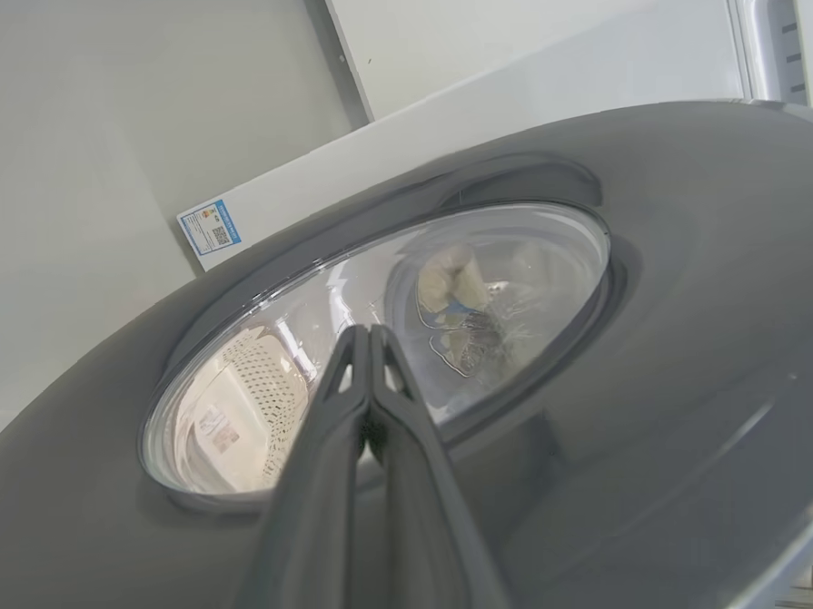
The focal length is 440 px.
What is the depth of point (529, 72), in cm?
40.1
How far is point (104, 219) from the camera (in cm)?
64.1
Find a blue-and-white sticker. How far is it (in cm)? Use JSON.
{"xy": [208, 226], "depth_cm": 66.9}
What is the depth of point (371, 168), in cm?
49.6
